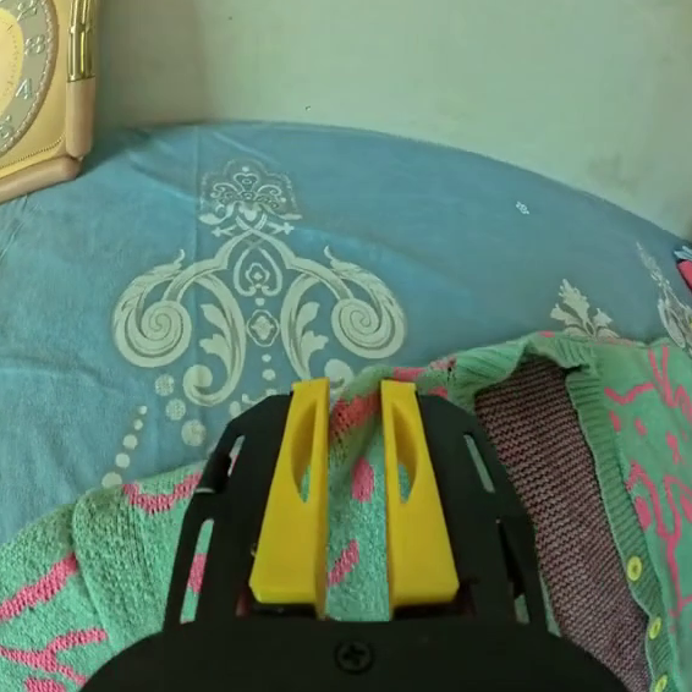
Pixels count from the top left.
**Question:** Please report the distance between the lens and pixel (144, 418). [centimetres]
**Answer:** Approx. 23 cm.

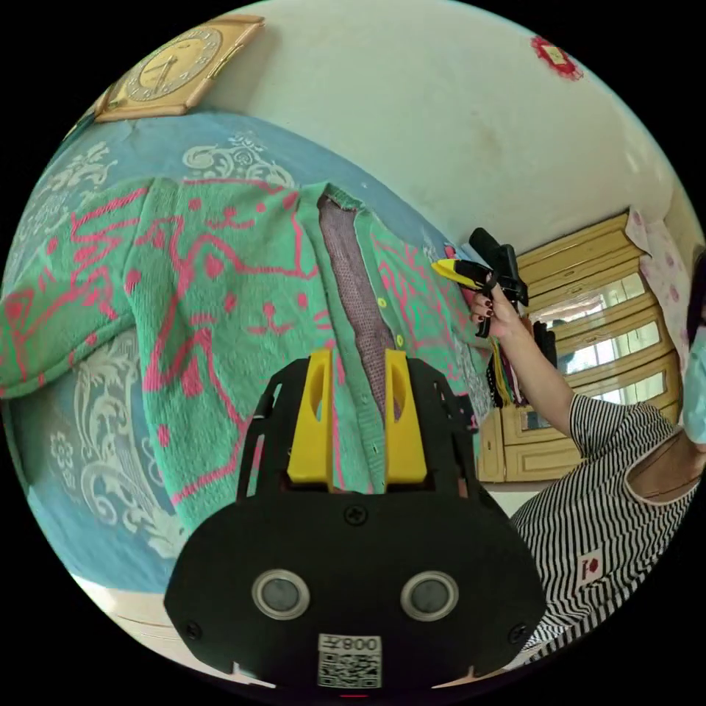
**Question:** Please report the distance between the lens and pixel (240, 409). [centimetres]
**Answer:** Approx. 19 cm.

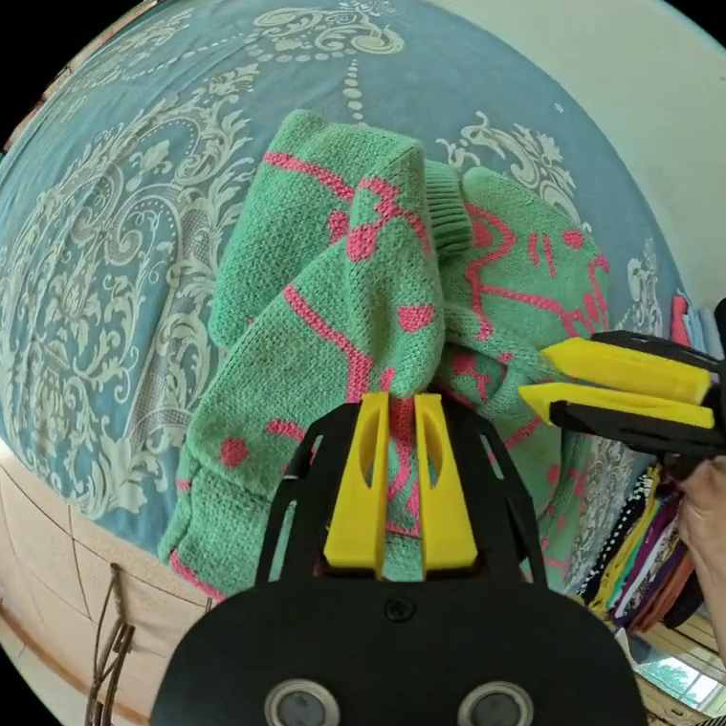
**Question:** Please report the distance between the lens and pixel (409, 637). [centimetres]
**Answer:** Approx. 3 cm.

